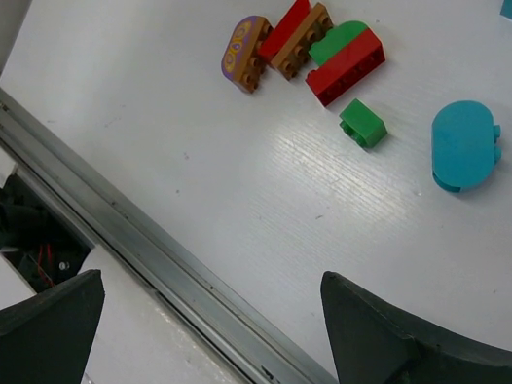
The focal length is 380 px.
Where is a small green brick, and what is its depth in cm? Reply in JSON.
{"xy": [360, 124], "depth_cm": 30.6}
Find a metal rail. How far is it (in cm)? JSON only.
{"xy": [282, 372], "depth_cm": 36.7}
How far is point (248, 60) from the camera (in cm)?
36.0
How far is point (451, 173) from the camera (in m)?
0.28
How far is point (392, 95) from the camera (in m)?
0.33
